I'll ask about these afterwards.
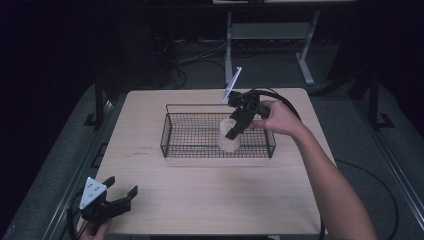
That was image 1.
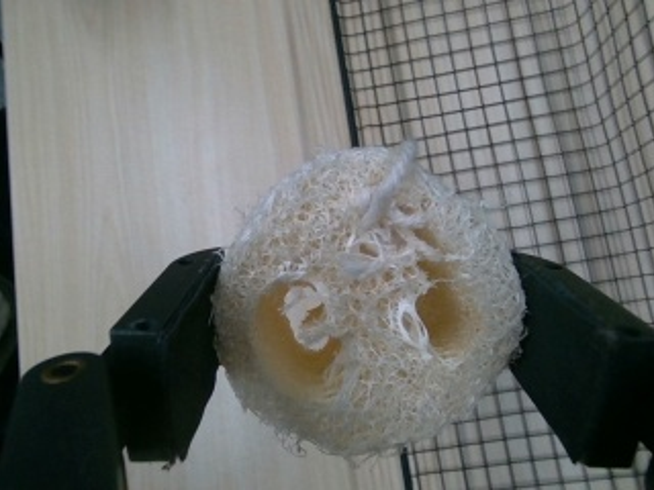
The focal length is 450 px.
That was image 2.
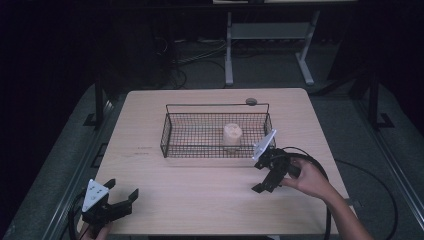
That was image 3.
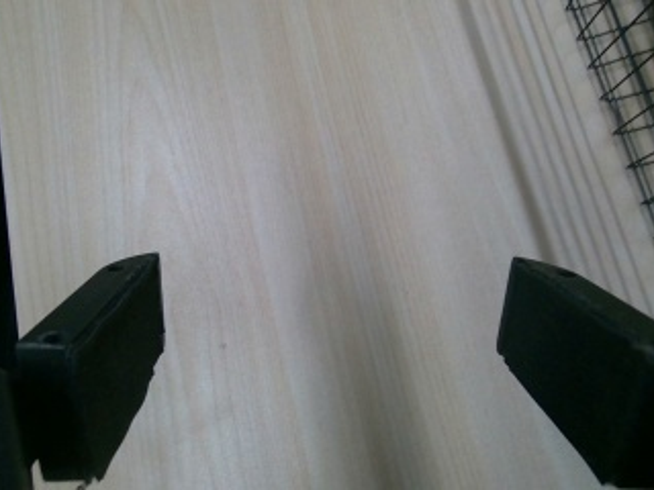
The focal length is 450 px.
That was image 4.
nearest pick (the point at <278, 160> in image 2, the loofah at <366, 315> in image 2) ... The loofah at <366, 315> in image 2
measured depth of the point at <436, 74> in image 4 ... 17.9 centimetres
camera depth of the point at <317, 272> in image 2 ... 7.2 centimetres
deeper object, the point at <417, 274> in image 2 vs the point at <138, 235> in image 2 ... The point at <138, 235> in image 2
